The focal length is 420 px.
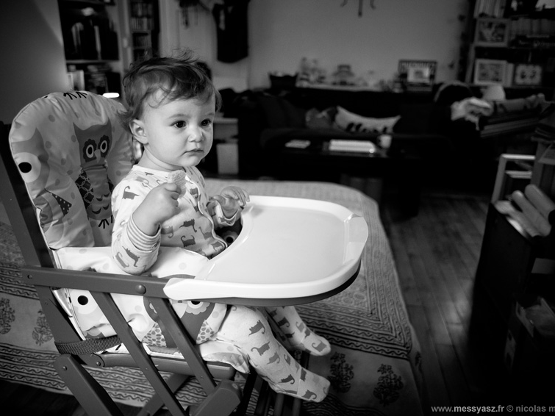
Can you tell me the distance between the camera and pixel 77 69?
392cm

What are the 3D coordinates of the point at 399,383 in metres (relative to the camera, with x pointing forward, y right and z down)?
(1.23, 0.36, 0.51)

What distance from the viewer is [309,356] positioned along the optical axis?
4.28 feet

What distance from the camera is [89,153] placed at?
1026mm

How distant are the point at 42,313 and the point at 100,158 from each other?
709 mm

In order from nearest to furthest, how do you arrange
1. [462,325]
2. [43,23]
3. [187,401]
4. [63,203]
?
[63,203] → [187,401] → [462,325] → [43,23]

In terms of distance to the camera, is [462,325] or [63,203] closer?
[63,203]

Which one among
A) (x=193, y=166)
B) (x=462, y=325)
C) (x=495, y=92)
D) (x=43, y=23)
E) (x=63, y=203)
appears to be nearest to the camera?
(x=63, y=203)

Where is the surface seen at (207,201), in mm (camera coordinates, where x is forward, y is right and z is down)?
(1114, -184, -18)

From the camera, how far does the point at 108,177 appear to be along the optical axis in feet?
3.71

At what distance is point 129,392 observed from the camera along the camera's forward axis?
4.45 ft

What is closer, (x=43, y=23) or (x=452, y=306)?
(x=452, y=306)

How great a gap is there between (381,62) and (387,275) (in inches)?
172

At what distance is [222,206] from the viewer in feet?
3.63

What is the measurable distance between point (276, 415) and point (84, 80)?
3596 mm

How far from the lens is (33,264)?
2.87ft

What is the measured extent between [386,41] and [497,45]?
1.28 m

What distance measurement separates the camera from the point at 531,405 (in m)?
1.41

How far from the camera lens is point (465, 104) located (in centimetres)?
410

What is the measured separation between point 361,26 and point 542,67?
218cm

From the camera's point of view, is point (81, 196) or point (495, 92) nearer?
point (81, 196)

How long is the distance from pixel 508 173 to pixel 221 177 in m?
2.75

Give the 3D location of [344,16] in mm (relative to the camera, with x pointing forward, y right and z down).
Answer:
(5319, 848, -2426)
